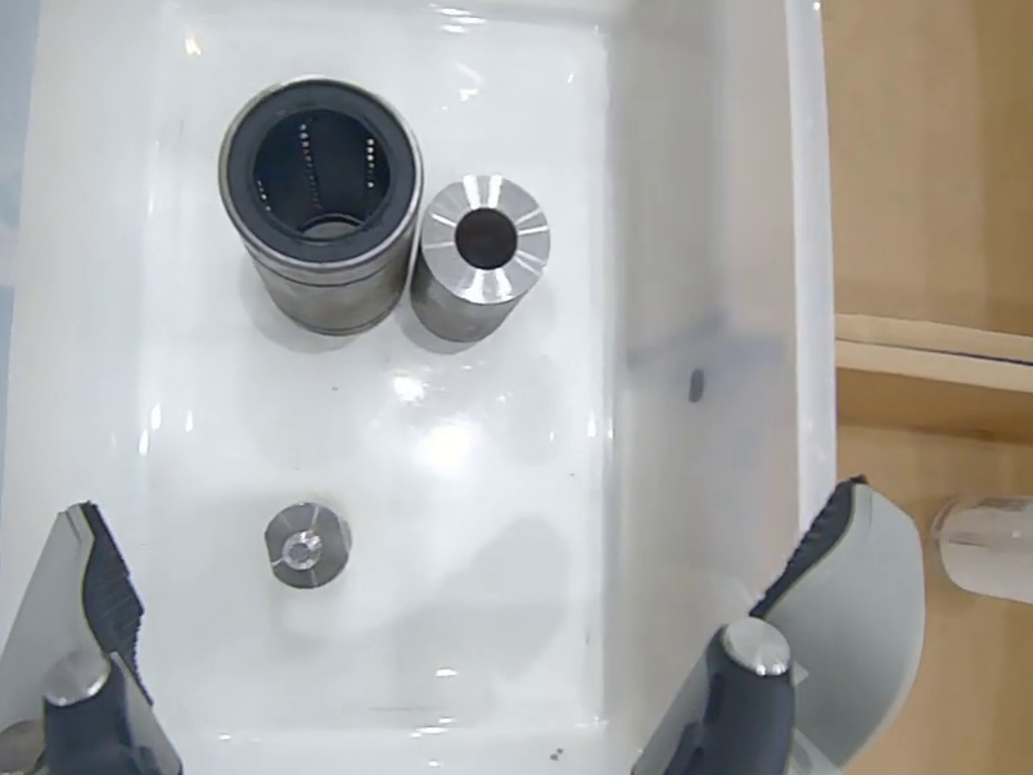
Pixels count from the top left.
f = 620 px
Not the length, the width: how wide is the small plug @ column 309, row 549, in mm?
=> Close to 23 mm.
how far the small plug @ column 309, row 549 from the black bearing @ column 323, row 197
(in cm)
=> About 10.9 cm.
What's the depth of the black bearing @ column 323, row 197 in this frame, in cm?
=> Close to 19.1 cm.
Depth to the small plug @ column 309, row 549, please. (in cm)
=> Looks like 17.0 cm.
